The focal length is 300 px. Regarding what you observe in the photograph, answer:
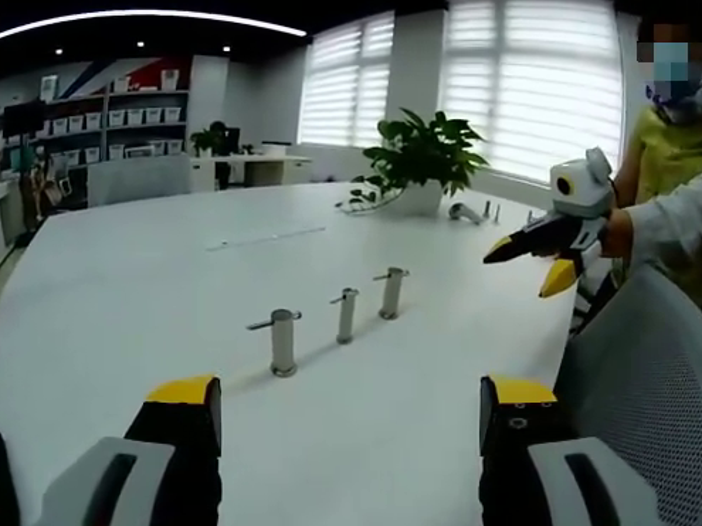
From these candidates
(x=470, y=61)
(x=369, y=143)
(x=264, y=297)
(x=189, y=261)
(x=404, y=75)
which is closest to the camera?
(x=264, y=297)

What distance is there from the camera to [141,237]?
0.535 metres

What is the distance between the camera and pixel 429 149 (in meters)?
0.872

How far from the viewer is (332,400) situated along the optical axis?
24.1 cm

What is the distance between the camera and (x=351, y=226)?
0.760 m

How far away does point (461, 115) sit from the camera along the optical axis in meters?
2.335

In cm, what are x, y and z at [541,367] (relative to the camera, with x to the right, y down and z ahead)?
(22.6, 12.7, 28.8)

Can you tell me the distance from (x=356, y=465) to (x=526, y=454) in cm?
16.4

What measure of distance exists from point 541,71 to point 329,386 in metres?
2.686

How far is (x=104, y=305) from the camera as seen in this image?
0.299 metres

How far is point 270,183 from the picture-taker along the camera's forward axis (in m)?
3.448

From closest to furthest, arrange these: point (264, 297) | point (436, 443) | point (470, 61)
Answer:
point (436, 443) < point (264, 297) < point (470, 61)

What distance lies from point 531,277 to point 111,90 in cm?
560.8

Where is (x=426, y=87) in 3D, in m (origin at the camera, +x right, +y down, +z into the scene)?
(0.744, -1.705, 2.489)

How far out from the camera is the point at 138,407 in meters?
0.185

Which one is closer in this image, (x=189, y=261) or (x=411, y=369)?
(x=411, y=369)

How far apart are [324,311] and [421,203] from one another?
2.199 ft

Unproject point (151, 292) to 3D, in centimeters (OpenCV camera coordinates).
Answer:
(-28.1, 4.5, 35.2)

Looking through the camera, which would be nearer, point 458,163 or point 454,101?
point 458,163

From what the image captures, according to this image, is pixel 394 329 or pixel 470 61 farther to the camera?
pixel 470 61

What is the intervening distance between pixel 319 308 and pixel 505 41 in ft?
9.199

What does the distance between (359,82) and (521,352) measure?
367.5cm

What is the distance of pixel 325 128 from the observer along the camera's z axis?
12.360 feet
